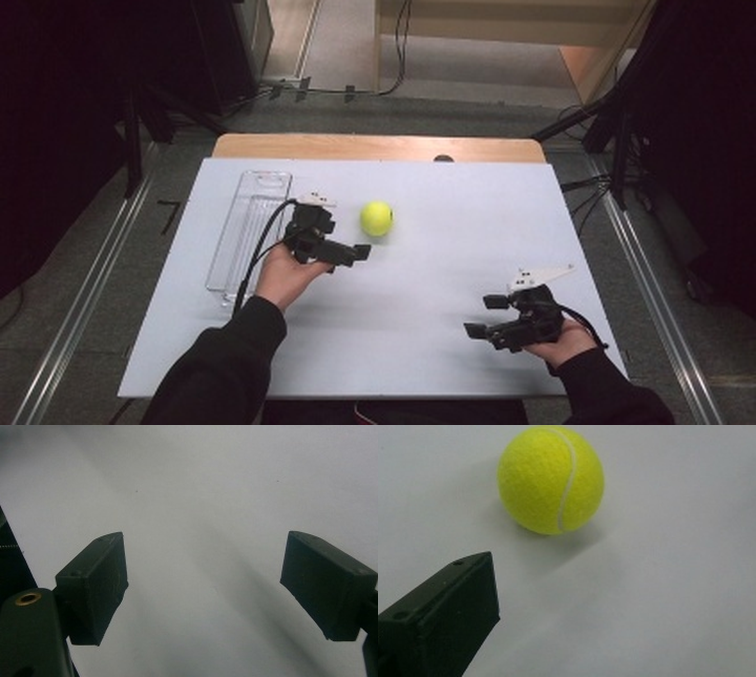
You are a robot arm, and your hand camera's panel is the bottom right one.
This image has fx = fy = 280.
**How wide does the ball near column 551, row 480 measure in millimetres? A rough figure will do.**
I'd estimate 62 mm.

